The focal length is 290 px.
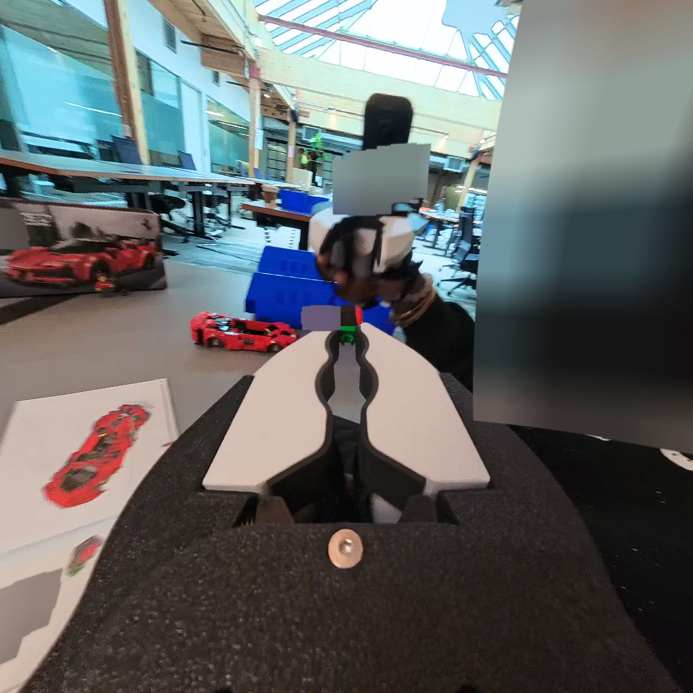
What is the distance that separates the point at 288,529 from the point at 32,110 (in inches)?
252.49

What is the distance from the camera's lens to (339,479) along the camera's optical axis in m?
0.254

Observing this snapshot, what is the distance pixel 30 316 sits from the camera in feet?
1.412

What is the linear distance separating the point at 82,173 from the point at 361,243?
8.142 ft

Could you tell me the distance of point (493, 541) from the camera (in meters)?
0.051

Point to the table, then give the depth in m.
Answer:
[112,337], 0.420 m

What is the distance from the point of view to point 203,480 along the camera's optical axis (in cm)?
6.5

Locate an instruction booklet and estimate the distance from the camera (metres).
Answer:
(86, 461), 0.249 metres

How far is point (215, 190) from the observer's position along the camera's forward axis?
12.135ft

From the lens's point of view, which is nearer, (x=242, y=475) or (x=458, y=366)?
(x=242, y=475)

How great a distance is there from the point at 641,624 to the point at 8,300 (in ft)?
2.628

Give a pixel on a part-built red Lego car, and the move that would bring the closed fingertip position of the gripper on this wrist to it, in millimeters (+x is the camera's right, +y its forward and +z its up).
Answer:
(242, 332), offset (-170, 330, 15)

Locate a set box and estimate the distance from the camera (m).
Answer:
[80, 247], 0.491 m

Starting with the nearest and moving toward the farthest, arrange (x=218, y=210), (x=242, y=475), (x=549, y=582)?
(x=549, y=582) → (x=242, y=475) → (x=218, y=210)

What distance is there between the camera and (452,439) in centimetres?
7.3

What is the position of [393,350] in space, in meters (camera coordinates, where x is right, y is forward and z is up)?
(0.017, 0.106, -0.002)

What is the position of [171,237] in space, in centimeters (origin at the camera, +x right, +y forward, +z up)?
(-220.4, 365.7, 136.9)

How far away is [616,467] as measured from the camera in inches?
9.22

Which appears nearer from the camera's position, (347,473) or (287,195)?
(347,473)

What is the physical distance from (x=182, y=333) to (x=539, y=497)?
0.504 metres

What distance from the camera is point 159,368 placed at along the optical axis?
0.376m
